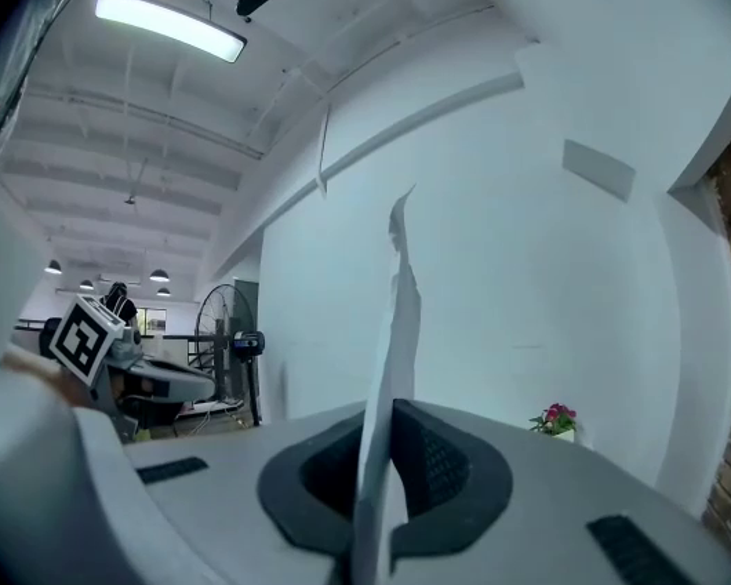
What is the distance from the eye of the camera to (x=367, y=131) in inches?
41.99

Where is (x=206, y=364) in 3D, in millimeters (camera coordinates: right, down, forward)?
(-2366, 1021, 2629)

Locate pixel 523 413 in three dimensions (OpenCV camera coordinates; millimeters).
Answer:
(469, 367, 463)

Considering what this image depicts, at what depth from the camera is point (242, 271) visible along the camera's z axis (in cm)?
369.0

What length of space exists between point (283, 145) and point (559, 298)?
2.824 m

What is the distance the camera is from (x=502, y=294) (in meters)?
0.571

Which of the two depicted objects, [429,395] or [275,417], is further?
[275,417]

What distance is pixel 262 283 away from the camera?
6.384 feet

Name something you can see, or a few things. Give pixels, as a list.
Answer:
- sheet [393, 340]

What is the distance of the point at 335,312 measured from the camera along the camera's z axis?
111.6 centimetres

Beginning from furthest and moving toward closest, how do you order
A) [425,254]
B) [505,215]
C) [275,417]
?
[275,417] → [425,254] → [505,215]

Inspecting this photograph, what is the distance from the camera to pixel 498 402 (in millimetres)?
523

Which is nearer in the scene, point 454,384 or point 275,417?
point 454,384

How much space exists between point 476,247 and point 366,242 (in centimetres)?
54.1

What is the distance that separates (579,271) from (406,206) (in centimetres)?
71.4

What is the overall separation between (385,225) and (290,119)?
230.2 cm

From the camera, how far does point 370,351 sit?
915 mm

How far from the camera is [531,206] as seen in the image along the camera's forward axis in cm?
52.9
